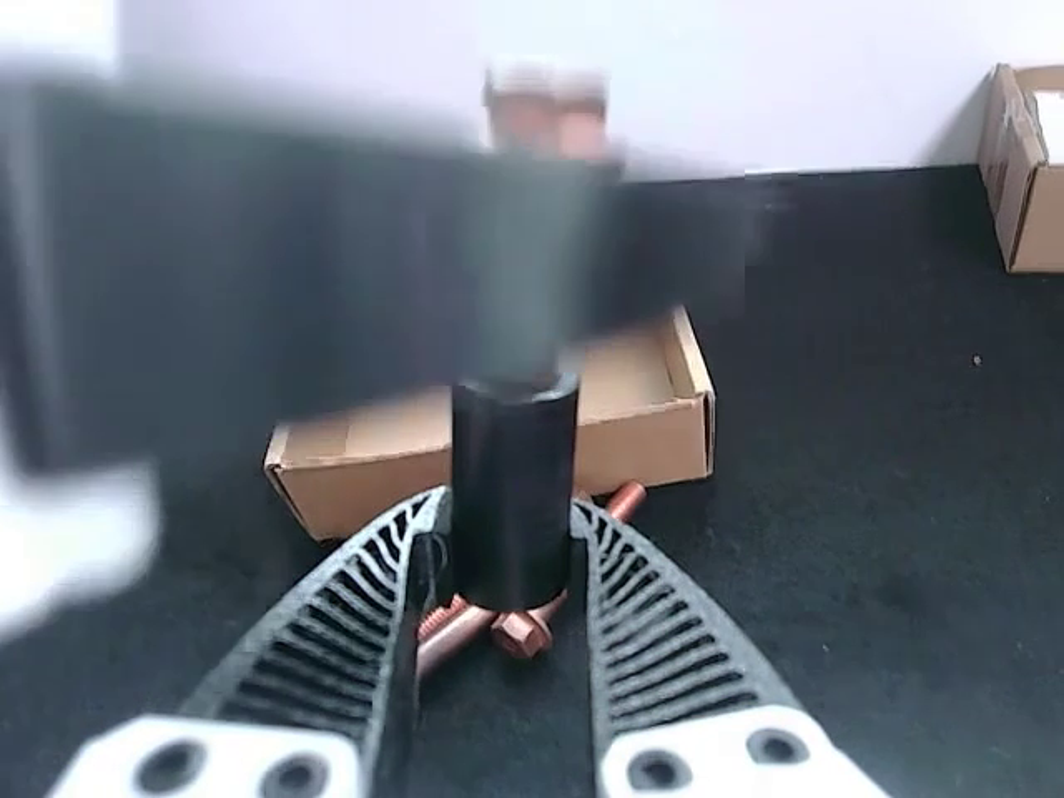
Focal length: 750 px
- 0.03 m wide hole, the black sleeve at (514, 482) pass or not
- yep
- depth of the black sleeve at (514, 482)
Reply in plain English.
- It's 0.115 m away.
